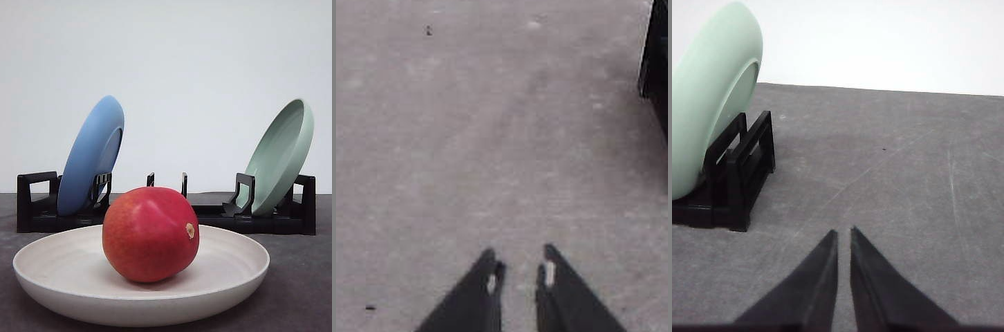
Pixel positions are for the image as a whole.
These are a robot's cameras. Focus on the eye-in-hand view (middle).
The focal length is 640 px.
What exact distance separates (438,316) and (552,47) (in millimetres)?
366

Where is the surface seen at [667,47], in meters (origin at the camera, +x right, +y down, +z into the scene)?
(0.096, -0.069, 0.368)

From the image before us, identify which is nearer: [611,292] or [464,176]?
[611,292]

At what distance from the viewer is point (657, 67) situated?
1.243 ft

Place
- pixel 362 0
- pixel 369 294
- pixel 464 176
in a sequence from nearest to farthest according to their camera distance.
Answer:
pixel 369 294 < pixel 464 176 < pixel 362 0

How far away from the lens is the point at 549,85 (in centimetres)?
40.5

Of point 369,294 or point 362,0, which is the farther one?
point 362,0

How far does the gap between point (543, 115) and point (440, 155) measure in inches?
2.80

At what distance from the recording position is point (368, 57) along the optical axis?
0.43 metres

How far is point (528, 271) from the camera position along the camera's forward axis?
0.28 meters

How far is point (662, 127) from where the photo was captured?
1.214ft

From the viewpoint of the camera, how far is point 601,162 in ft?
1.13

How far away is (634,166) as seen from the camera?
0.34m

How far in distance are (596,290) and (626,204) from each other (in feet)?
0.19

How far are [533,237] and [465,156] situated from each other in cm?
6.9

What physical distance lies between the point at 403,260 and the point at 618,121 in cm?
15.9

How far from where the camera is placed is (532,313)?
0.860 feet

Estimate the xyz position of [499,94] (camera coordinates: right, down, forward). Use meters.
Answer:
(-0.001, -0.044, 0.395)

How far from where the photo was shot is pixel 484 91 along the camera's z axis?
1.304 feet

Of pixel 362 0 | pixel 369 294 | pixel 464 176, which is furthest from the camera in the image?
pixel 362 0

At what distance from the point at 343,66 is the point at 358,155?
3.93 inches

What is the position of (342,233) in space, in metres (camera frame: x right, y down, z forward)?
(-0.071, 0.030, 0.295)
